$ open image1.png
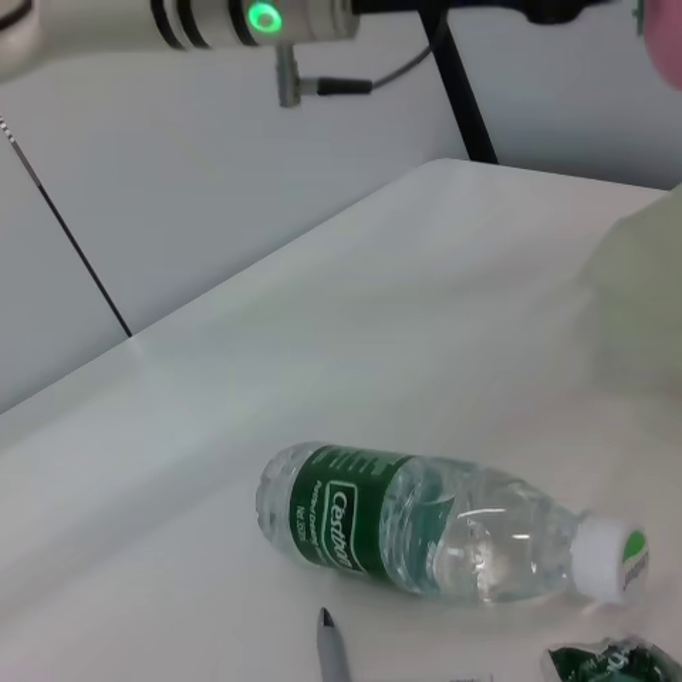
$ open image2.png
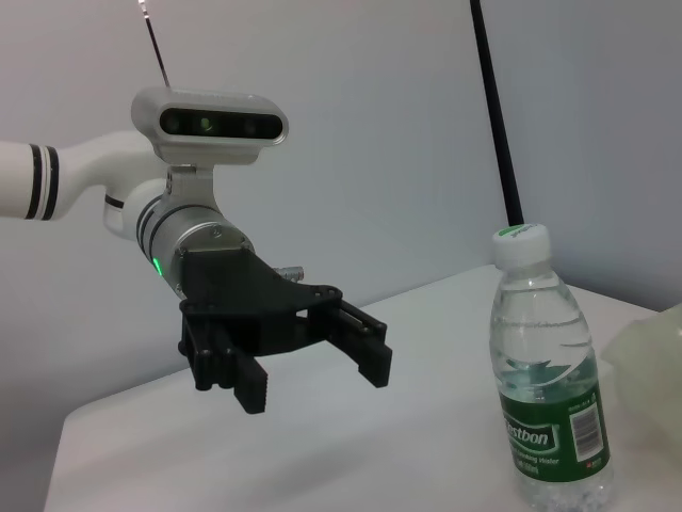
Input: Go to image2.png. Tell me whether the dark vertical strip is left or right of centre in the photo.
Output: right
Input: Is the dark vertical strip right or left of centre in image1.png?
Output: left
